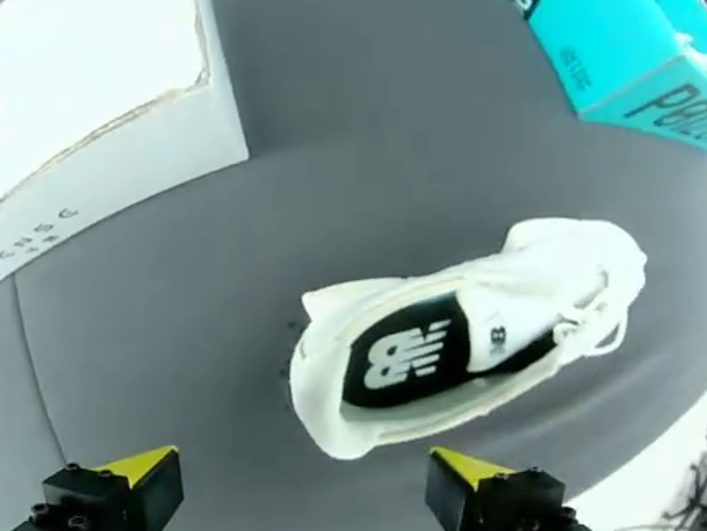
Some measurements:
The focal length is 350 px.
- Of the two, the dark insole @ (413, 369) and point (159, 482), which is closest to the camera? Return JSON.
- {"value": "point (159, 482)"}
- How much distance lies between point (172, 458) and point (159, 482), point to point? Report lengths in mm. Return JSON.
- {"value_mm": 11}
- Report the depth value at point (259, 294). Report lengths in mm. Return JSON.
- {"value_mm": 232}
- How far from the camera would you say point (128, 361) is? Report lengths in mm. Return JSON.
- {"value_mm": 217}
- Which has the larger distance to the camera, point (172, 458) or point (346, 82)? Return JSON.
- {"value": "point (346, 82)"}
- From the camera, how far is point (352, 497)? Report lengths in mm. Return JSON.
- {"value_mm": 230}
